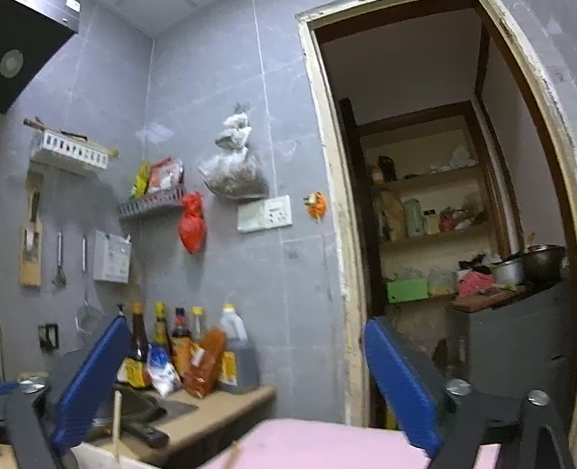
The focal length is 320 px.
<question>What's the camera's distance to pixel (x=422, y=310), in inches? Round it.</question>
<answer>75in</answer>
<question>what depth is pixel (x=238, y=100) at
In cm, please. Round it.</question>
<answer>105cm</answer>
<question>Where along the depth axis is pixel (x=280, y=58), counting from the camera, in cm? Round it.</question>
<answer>101cm</answer>
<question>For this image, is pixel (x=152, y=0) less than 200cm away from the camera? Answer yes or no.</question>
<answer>Yes</answer>
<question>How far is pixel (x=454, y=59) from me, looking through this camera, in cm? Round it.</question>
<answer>153cm</answer>
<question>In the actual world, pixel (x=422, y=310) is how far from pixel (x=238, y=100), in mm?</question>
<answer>1660mm</answer>
